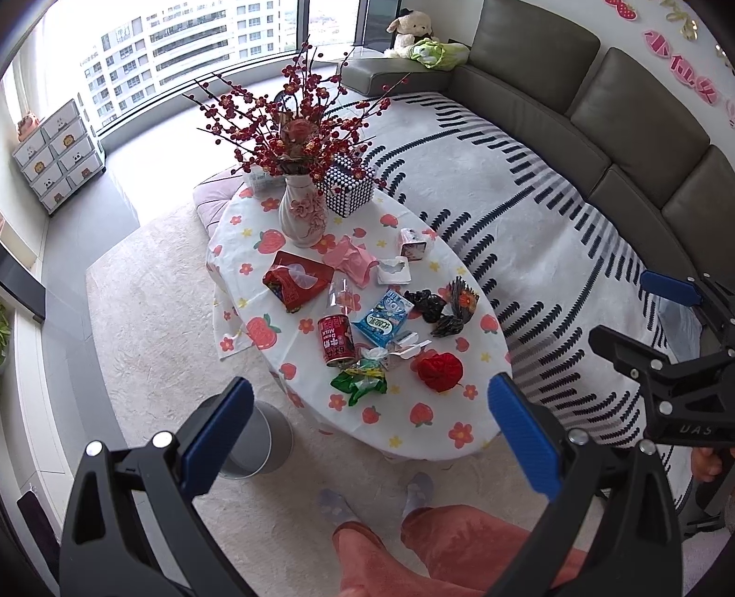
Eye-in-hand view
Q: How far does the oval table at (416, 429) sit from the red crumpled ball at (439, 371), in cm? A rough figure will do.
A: Approximately 13 cm.
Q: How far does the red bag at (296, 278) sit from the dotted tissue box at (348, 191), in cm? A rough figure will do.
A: Approximately 26 cm.
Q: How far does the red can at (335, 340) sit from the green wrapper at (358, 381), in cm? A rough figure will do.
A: Approximately 9 cm.
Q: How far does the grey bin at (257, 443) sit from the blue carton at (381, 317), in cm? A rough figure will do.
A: Approximately 59 cm.
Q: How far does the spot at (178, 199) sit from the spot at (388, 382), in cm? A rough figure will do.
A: Approximately 150 cm.
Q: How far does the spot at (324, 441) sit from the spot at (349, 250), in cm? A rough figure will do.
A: Approximately 62 cm.
